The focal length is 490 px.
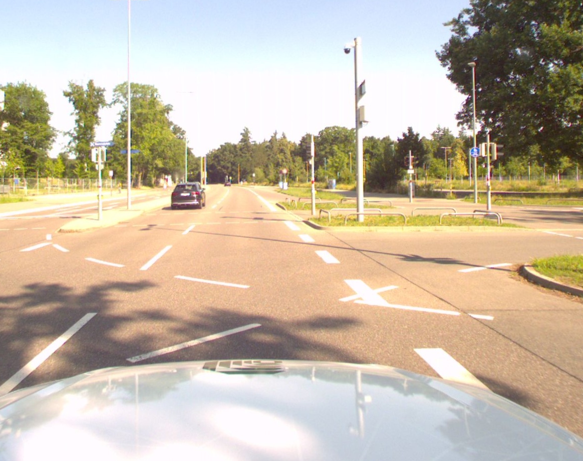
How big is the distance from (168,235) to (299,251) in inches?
203

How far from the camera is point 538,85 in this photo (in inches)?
1321

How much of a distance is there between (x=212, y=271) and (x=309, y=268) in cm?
166

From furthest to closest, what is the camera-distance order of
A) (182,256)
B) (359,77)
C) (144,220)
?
(144,220) → (359,77) → (182,256)

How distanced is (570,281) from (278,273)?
4.02 m

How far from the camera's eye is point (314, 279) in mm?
7566

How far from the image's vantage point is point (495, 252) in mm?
10681

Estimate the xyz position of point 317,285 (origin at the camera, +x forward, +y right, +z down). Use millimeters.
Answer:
(7159, 313, 749)

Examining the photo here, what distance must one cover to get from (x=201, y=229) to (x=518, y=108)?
26.7 metres

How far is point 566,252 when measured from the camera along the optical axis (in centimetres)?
1084

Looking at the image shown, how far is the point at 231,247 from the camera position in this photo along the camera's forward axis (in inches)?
435

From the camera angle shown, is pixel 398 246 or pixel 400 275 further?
pixel 398 246

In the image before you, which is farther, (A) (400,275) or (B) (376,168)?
(B) (376,168)

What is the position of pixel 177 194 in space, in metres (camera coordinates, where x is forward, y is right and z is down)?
(26.64, -6.53, -1.99)

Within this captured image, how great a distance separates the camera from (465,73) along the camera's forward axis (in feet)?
127

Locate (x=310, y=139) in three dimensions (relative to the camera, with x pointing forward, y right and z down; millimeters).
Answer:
(21326, 732, -3980)

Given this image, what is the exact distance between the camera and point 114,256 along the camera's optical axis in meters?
9.98

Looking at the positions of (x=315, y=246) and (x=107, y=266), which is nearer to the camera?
(x=107, y=266)

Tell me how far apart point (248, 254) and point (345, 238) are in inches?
127

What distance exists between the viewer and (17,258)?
9.70m

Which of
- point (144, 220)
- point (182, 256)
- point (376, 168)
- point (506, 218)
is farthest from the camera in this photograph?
point (376, 168)

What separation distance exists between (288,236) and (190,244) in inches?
103

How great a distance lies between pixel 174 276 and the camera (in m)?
7.88
